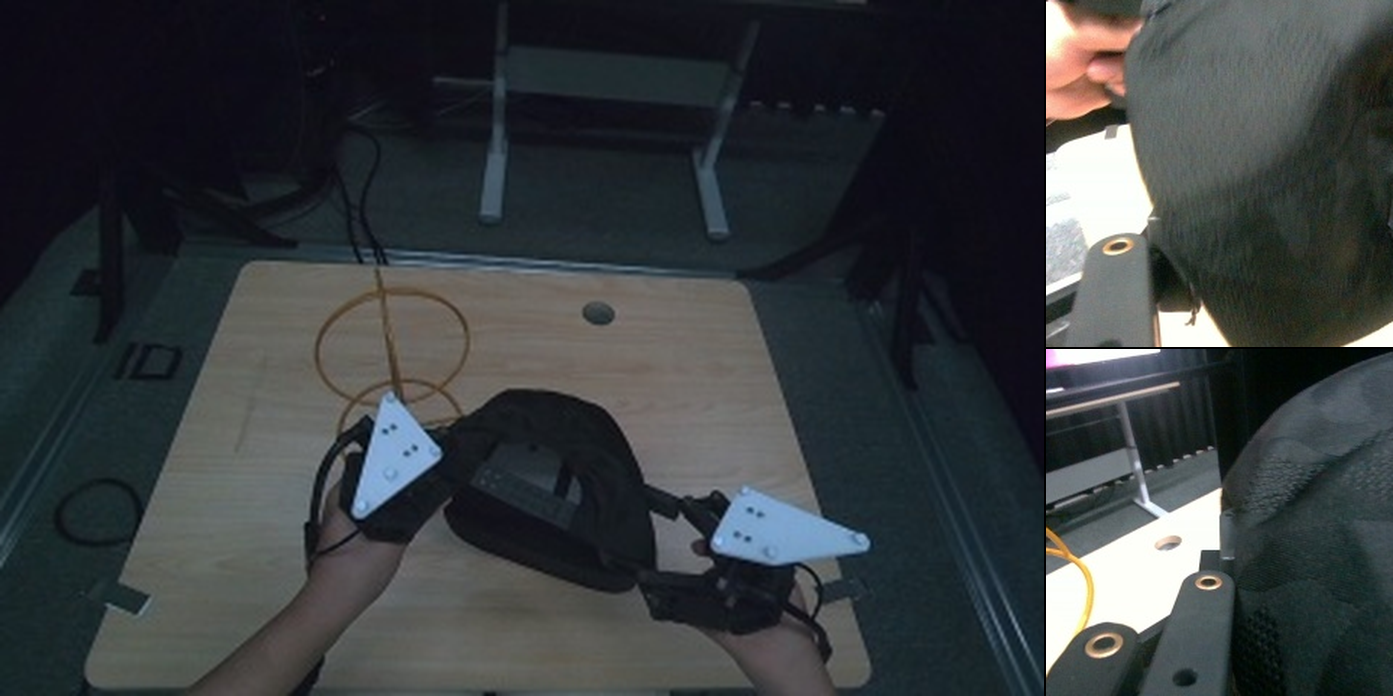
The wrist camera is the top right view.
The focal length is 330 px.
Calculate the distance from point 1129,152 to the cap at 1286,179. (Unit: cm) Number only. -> 46.8
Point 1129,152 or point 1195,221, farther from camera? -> point 1129,152
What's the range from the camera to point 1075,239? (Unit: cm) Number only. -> 124.7
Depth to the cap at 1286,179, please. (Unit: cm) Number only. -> 9.8
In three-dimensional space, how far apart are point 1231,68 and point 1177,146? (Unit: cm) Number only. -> 3.0
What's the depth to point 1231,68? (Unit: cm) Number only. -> 10.4
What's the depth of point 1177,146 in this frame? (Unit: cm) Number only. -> 10.4
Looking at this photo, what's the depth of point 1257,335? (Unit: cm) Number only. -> 10.9
